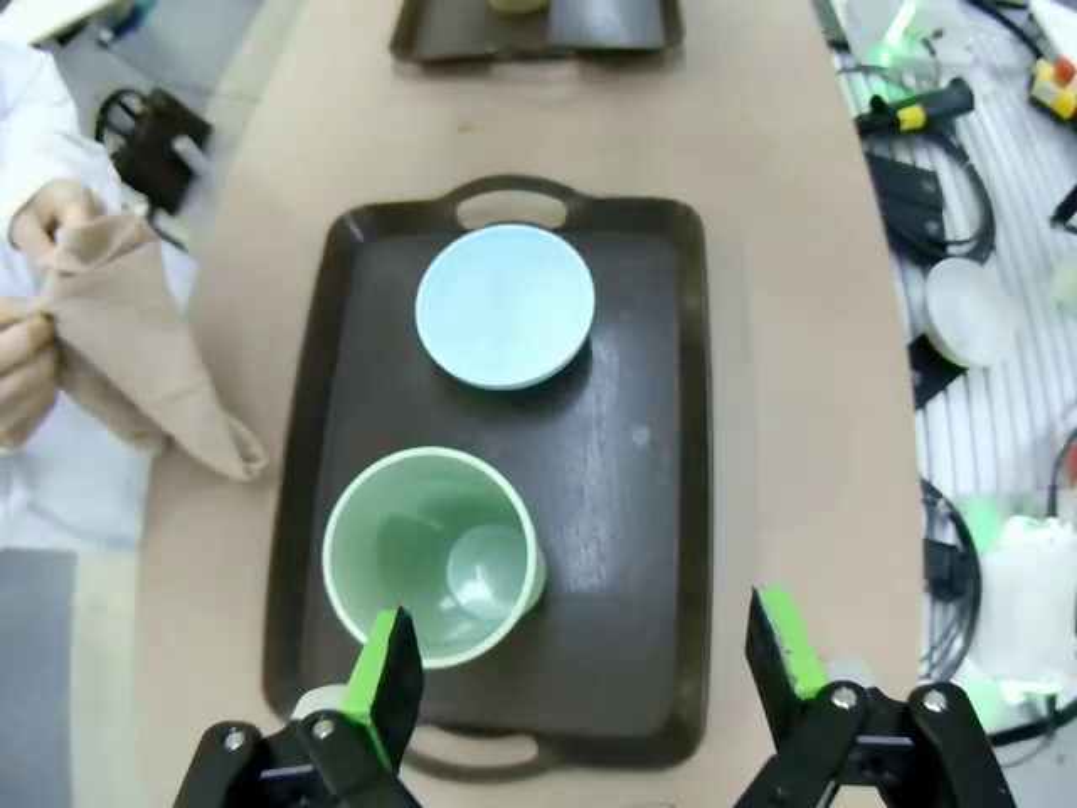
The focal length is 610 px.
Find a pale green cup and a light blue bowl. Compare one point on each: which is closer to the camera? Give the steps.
Pale green cup: at (431, 531), depth ≈ 33.4 cm
Light blue bowl: at (507, 295), depth ≈ 38.6 cm
Comparison: 33.4 < 38.6
Answer: pale green cup
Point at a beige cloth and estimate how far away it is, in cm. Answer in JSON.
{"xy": [132, 369], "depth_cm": 32.1}
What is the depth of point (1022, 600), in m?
0.387
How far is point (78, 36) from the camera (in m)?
2.246
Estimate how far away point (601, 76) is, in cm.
50.7
